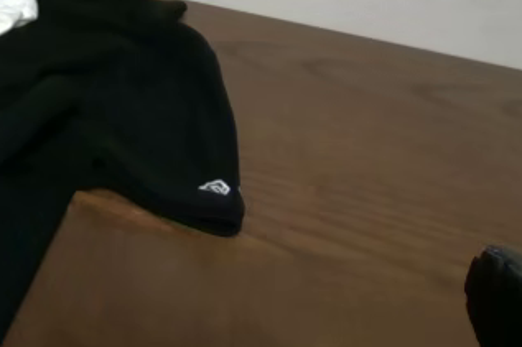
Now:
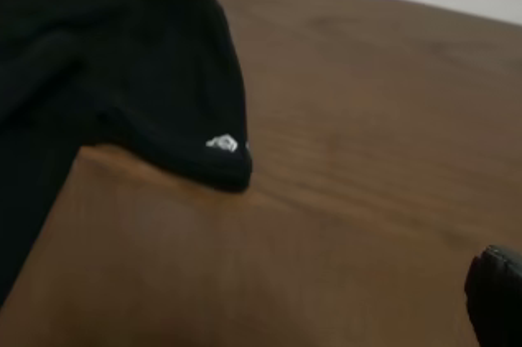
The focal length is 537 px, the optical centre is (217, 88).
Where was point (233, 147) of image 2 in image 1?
[225, 190]
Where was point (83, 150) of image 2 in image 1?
[77, 195]
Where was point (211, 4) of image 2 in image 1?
[203, 48]
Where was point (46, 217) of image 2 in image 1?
[41, 262]
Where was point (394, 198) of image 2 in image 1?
[384, 239]
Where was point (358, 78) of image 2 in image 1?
[347, 120]
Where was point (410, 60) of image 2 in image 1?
[399, 102]
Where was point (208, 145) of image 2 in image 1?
[200, 189]
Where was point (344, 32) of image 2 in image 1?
[334, 75]
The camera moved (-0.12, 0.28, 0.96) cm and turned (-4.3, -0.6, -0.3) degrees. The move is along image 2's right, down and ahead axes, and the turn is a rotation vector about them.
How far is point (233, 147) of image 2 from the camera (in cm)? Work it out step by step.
In image 1: (225, 190)
Lens distortion: small
Corrected for the turn = (225, 190) rotated by (4.3, 0.6, 0.3) degrees = (230, 149)
Shift in x = 230 − 233 = -3 px, too small to triangulate
Depth ≈ 33.5 cm
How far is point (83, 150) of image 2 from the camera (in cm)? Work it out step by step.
In image 1: (77, 195)
Lens distortion: small
Corrected for the turn = (77, 195) rotated by (4.3, 0.6, 0.3) degrees = (84, 153)
Shift in y = 153 − 150 = 3 px, too small to triangulate
Depth ≈ 32.6 cm
